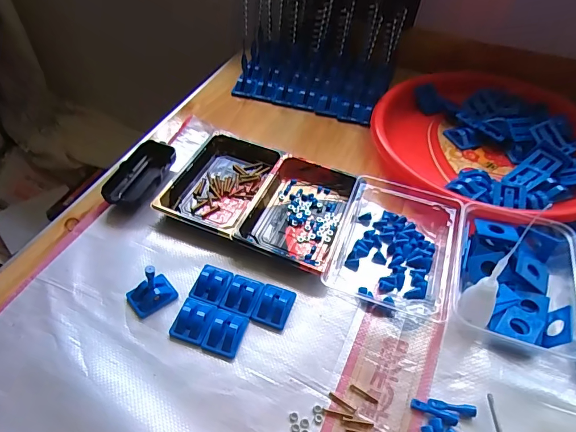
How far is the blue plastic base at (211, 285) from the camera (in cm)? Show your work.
Endpoints: (219, 268), (203, 301)
True size: about 3.8 cm
Size in pixels = sqrt((219 - 203)^2 + (301 - 268)^2) = 37 px
Focal length: about 390 px
Depth = focal length * true size / size in pixels = 390 * 3.8 / 37 = 40.1 cm
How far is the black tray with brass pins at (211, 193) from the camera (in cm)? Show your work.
Endpoints: (152, 207), (285, 154)
True size: about 18.1 cm
Size in pixels = sqrt((285 - 152)^2 + (207 - 154)^2) = 143 px
Depth = focal length * true size / size in pixels = 390 * 18.1 / 143 = 49.4 cm
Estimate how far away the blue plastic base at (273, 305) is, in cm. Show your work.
Endpoints: (281, 287), (265, 325)
True size: about 4.2 cm
Size in pixels = sqrt((281 - 265)^2 + (325 - 287)^2) = 41 px
Depth = focal length * true size / size in pixels = 390 * 4.2 / 41 = 40.0 cm
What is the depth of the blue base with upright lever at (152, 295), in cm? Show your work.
Endpoints: (130, 306), (166, 278)
True size: about 4.5 cm
Size in pixels = sqrt((166 - 130)^2 + (306 - 278)^2) = 46 px
Depth = focal length * true size / size in pixels = 390 * 4.5 / 46 = 38.2 cm
